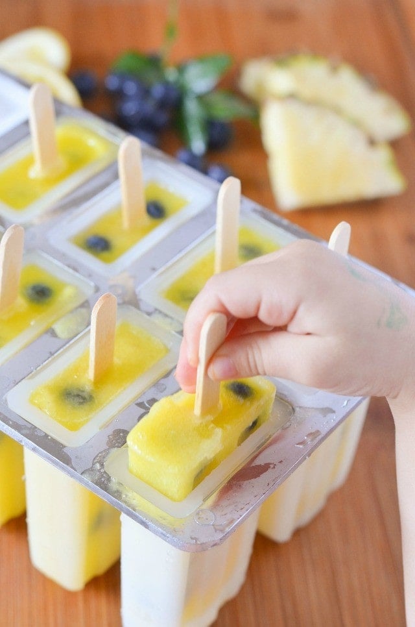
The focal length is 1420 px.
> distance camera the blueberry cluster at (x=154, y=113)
75.2 cm
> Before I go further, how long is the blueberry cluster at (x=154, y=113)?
9.8 cm
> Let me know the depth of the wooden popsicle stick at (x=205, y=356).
48.3 cm
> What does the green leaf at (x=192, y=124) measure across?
1.5 cm
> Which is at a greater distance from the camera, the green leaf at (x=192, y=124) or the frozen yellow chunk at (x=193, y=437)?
The green leaf
